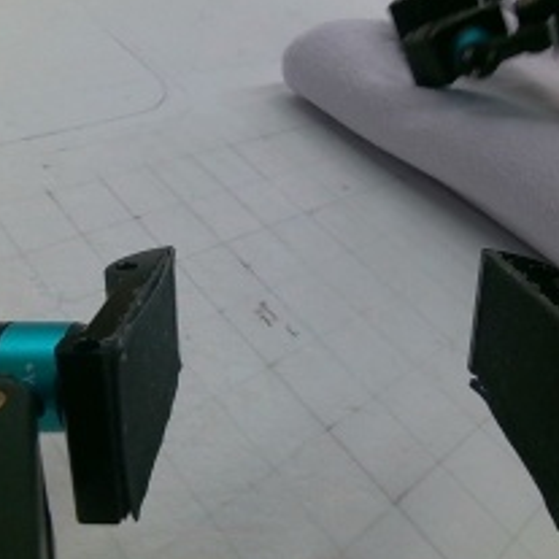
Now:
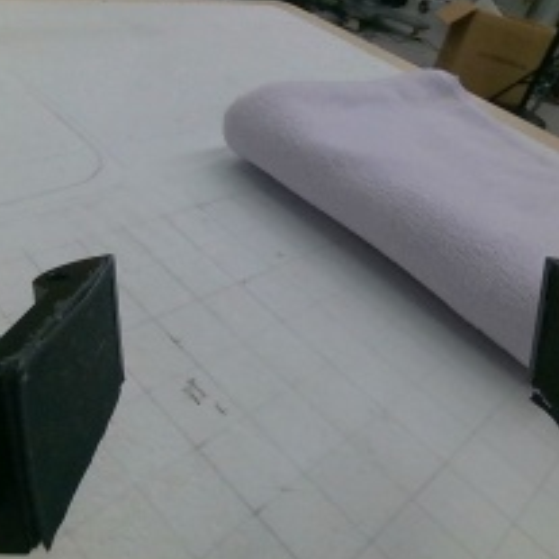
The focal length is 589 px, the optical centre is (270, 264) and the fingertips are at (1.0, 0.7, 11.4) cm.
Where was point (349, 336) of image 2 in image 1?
[416, 269]
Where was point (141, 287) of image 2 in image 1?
[211, 213]
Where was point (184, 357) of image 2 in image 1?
[255, 281]
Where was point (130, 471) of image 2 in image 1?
[208, 384]
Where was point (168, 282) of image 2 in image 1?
[237, 209]
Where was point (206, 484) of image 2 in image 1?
[280, 400]
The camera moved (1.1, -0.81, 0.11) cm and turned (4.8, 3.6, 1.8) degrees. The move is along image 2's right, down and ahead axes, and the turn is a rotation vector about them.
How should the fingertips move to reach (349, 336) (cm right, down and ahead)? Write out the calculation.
Match in image 1: (416, 269)
Lens distortion: small
Corrected for the turn = (416, 269) rotated by (-4.8, -3.6, -1.8) degrees = (379, 314)
Disparity in x = 379 − 349 = 30 px
Pixels from centre = 379 − 270 = 109 px
Depth = (focal length × move right − pixels from centre × move ahead) / disparity = (589 × 1.1 − 109 × 0.11) / 30 = (647.9 − 11.99) / 30 = 635.91 / 30 = 21.2 cm
Right of the camera = (x − centre x) × depth / focal length = (349 − 270) × 21.2 / 589 = 2.8 cm
Down from the camera = (y − centre y) × depth / focal length = (336 − 264) × 21.2 / 589 = 2.6 cm
Offset = (right, down, depth) − fingertips = (2.8, 2.6, 21.2) − (1.0, 0.7, 11.4) = (1.8, 1.9, 9.8) cm
Between the fingers? no
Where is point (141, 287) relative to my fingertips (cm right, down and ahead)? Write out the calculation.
Match in image 1: (211, 213)
Lens distortion: small
Corrected for the turn = (211, 213) rotated by (-4.8, -3.6, -1.8) degrees = (173, 265)
Disparity in x = 173 − 141 = 32 px
Pixels from centre = 173 − 270 = -97 px
Depth = (focal length × move right − pixels from centre × move ahead) / disparity = (589 × 1.1 − (-97) × 0.11) / 32 = (647.9 − (-10.67)) / 32 = 658.57 / 32 = 20.6 cm
Right of the camera = (x − centre x) × depth / focal length = (141 − 270) × 20.6 / 589 = -4.5 cm
Down from the camera = (y − centre y) × depth / focal length = (287 − 264) × 20.6 / 589 = 0.8 cm
Offset = (right, down, depth) − fingertips = (-4.5, 0.8, 20.6) − (1.0, 0.7, 11.4) = (-5.5, 0.1, 9.2) cm
Between the fingers? no
